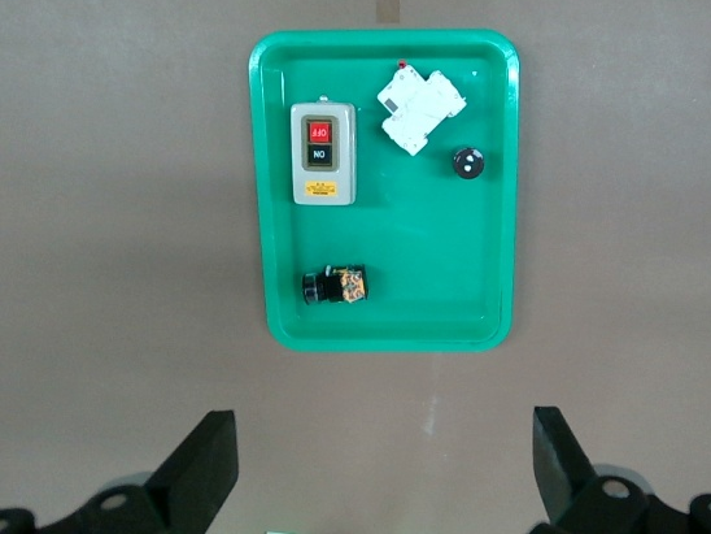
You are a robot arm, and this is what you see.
the green tray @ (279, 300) lateral position vs fingertips (inches): left 5.5
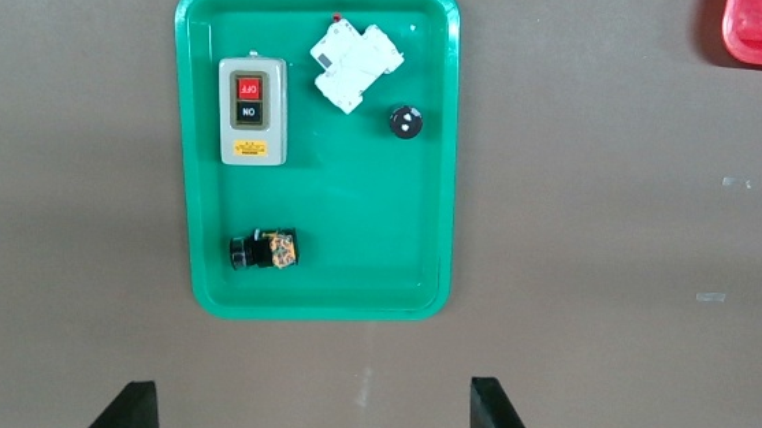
the green tray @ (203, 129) lateral position vs fingertips (inches): left 5.2
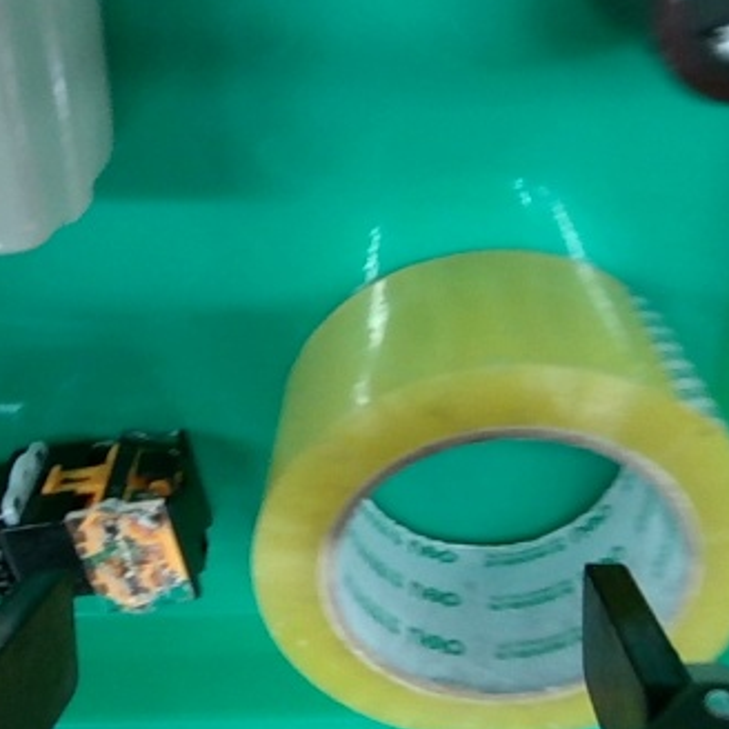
the tape @ (512, 496) lateral position vs fingertips (inches): right 1.8
